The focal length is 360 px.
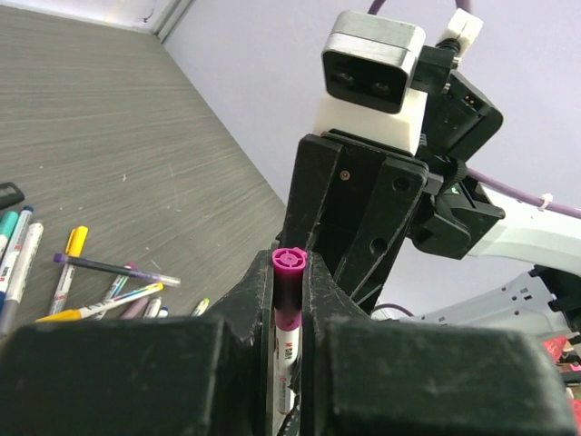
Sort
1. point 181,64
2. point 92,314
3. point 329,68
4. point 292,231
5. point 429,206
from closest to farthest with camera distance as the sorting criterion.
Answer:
point 329,68, point 292,231, point 429,206, point 92,314, point 181,64

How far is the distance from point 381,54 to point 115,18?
0.743 meters

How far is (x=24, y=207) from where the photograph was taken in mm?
368

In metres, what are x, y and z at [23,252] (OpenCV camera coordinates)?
(-0.260, 0.032, 0.341)

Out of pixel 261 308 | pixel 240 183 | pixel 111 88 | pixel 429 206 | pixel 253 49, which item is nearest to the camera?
pixel 261 308

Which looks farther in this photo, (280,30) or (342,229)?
(280,30)

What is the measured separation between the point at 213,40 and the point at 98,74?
0.956 ft

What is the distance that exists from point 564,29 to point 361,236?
25.46 inches

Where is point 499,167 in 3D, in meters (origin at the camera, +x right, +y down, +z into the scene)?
(0.395, -0.098, 0.665)

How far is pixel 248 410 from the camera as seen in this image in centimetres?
6.1

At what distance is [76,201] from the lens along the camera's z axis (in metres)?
0.423

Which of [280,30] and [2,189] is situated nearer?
[2,189]

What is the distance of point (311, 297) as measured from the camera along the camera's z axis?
0.094 meters

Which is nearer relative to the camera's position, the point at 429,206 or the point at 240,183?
the point at 429,206

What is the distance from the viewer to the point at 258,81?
771 millimetres

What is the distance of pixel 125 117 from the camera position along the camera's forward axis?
565 mm

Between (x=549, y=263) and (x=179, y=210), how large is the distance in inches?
18.49

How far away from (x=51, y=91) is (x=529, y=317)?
2.244 ft

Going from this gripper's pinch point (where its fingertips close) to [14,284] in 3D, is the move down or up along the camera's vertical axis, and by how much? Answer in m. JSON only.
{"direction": "down", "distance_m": 0.043}

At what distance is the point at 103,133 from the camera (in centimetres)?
51.3

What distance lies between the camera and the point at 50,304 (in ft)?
1.123

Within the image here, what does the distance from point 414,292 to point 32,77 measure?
80.7cm

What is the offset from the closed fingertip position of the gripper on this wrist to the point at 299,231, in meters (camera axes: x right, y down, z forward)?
(0.007, -0.011, 0.040)

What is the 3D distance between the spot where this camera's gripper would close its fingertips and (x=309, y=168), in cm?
5.8

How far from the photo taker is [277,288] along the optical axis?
12.3 centimetres

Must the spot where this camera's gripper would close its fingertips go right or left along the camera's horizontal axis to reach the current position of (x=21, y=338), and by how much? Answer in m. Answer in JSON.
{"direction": "left", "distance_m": 0.023}

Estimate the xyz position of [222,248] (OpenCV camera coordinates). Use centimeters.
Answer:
(-10.7, 4.6, 56.5)
